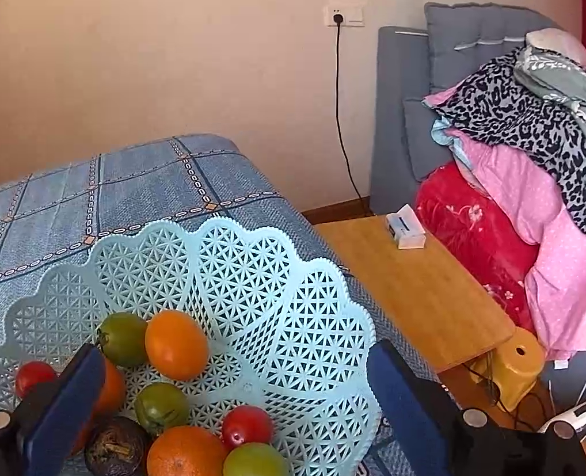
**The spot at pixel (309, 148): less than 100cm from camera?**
no

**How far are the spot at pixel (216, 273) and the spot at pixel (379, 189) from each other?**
about 1445mm

